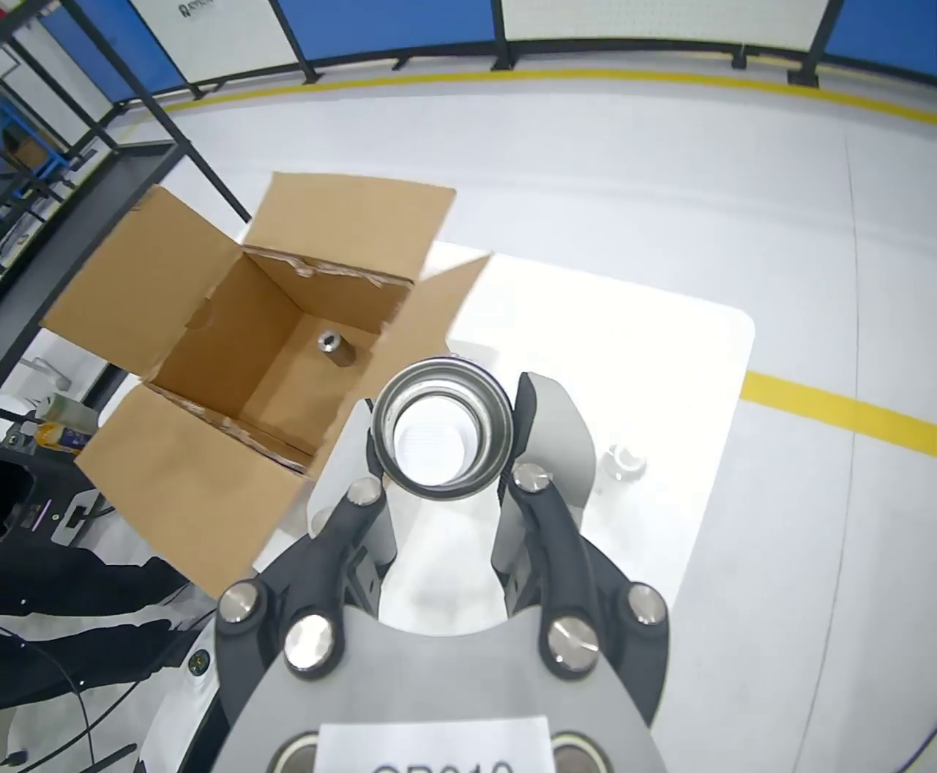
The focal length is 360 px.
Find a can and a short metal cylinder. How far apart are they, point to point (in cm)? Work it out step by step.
Can: pixel (441, 419), depth ~ 10.8 cm
Short metal cylinder: pixel (337, 347), depth ~ 52.6 cm
Difference in the image plane ~ 18.6 cm
Depth difference = 52.6 - 10.8 = 41.8 cm
Total distance = sqrt(difference in the image plane**2 + depth difference**2) = sqrt(18.6**2 + 41.8**2) = 45.8 cm
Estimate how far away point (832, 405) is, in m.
0.892
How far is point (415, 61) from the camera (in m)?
2.255
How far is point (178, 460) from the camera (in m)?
0.355
